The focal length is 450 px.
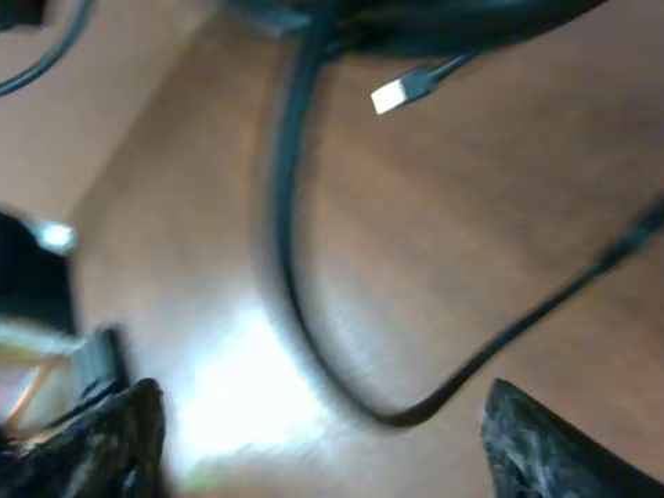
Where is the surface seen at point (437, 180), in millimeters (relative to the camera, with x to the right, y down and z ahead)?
(71, -46, 304)

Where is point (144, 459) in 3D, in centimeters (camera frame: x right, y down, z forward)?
(-3.6, 4.0, 8.5)

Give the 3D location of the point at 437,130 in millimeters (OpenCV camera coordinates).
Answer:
(75, -84, 321)

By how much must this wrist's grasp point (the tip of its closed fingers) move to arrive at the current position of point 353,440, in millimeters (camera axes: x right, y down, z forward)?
(15, 80, 173)

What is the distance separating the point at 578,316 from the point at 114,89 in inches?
28.29

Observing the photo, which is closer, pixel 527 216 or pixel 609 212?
pixel 609 212

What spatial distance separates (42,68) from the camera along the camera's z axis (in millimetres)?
635

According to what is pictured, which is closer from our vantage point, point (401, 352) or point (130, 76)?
point (401, 352)

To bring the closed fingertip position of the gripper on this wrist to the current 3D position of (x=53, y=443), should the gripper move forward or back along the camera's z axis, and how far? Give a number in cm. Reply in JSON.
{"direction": "back", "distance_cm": 2.9}

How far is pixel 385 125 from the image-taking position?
35.7 centimetres

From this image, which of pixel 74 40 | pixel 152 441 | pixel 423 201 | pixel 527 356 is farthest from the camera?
pixel 74 40

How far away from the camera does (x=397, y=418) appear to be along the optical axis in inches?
10.11

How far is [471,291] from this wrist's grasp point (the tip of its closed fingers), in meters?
0.183

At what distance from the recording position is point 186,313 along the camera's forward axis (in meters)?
0.429

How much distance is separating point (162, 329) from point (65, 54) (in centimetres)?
46.6

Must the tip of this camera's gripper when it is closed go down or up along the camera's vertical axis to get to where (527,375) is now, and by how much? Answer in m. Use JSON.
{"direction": "down", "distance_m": 0.028}

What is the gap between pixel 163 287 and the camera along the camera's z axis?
1.559 ft

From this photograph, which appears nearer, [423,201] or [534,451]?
[534,451]

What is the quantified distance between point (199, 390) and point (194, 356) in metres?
0.035

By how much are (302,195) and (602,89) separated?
22.7 centimetres

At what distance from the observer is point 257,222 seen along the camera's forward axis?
415 millimetres

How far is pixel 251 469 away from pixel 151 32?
25.37 inches

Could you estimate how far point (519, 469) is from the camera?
8.1cm

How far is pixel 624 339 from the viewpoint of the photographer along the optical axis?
204 millimetres

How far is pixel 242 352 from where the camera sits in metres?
0.358

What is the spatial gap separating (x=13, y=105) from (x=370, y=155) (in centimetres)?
58.8

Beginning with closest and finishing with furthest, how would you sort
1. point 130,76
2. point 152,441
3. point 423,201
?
point 152,441, point 423,201, point 130,76
